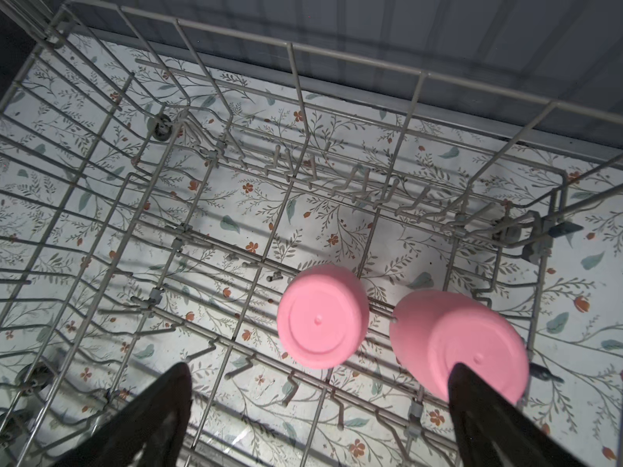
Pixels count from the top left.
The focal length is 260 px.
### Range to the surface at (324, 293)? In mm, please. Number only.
179

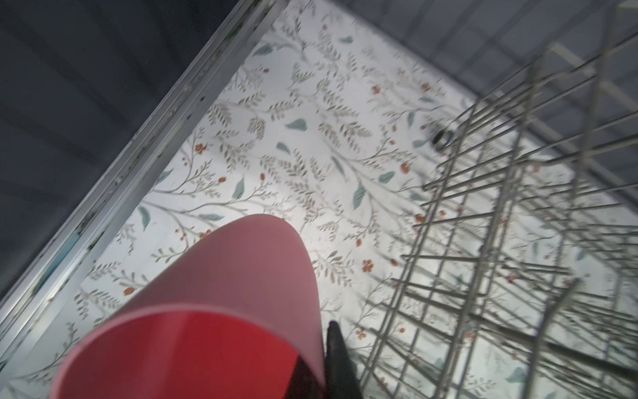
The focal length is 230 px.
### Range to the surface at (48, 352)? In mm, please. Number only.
239

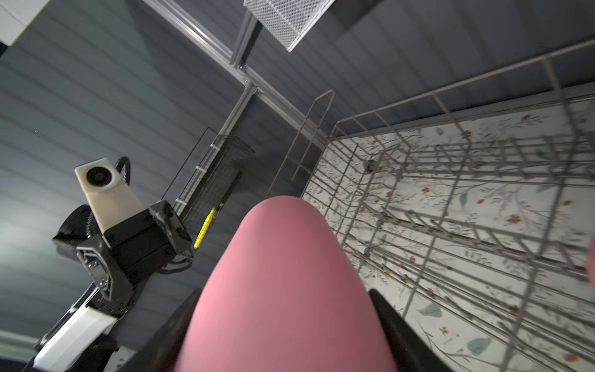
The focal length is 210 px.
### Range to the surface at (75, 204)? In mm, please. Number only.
628

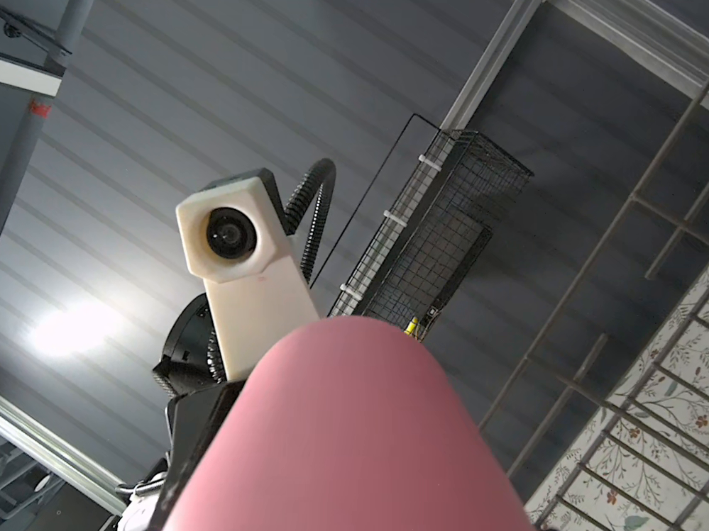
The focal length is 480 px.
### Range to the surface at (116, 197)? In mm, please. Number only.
778

